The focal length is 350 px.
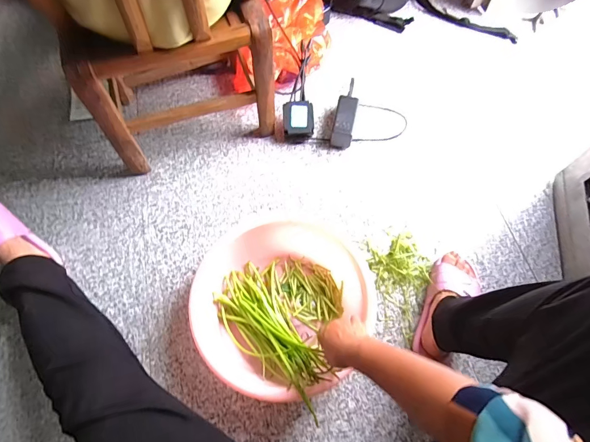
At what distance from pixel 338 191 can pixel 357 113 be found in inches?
9.18

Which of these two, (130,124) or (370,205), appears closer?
(130,124)

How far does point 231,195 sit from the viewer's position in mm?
833

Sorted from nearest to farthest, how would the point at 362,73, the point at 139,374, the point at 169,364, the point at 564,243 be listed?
the point at 139,374
the point at 169,364
the point at 564,243
the point at 362,73

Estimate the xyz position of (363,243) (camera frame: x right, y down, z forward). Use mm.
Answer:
(150, 49, 780)

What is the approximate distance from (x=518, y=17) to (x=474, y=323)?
109.3cm

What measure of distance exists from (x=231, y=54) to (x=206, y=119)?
0.700ft

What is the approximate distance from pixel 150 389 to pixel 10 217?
0.462 meters

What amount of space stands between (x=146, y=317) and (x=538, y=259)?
32.87 inches

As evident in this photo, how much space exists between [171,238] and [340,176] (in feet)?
1.375

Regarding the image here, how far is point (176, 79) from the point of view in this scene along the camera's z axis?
39.19 inches

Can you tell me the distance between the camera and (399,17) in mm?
1084

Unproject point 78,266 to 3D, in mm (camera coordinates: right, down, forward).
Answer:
(-461, 97, 755)

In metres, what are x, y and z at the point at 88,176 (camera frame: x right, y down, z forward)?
(-0.500, -0.108, 0.857)

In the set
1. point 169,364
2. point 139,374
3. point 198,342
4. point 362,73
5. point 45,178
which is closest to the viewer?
point 139,374

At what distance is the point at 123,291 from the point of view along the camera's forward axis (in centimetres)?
73.5

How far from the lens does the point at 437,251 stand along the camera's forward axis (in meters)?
0.771

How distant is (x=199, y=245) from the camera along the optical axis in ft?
2.556

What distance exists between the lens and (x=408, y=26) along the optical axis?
1.077m

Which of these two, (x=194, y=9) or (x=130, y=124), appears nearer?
(x=194, y=9)

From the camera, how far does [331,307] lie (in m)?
0.706

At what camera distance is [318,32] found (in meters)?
0.965

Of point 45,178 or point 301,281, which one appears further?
point 45,178
